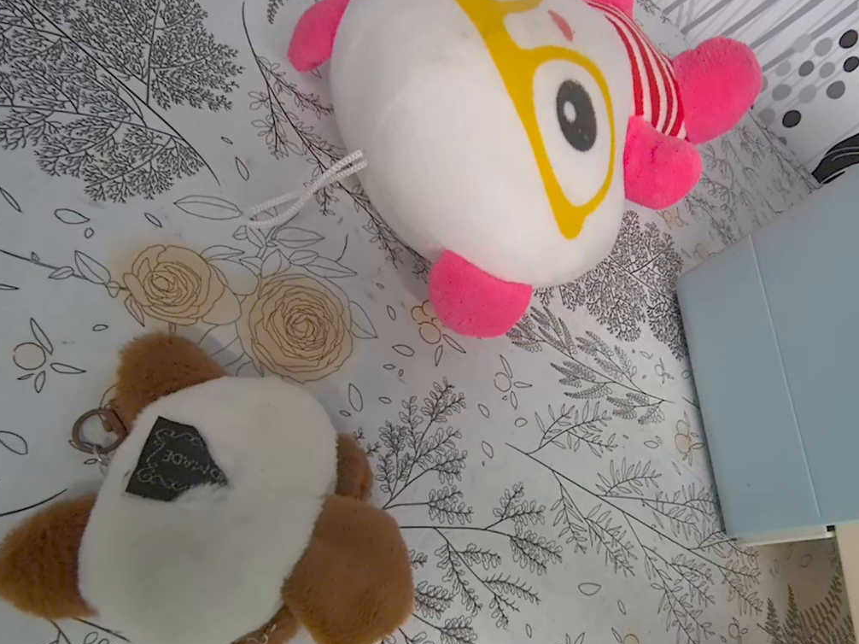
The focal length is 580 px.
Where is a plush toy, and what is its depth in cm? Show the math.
Pixel: (232, 541)
Edge pixels: (106, 476), (411, 602)
Apparent size = sqrt((411 - 106)^2 + (602 - 476)^2) = 330 px
Actual size: about 9.0 cm
Depth = focal length * actual size / apparent size = 580 * 9.0 / 330 = 15.8 cm
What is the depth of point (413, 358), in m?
0.228
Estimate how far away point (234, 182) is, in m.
0.211
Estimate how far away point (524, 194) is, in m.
0.190
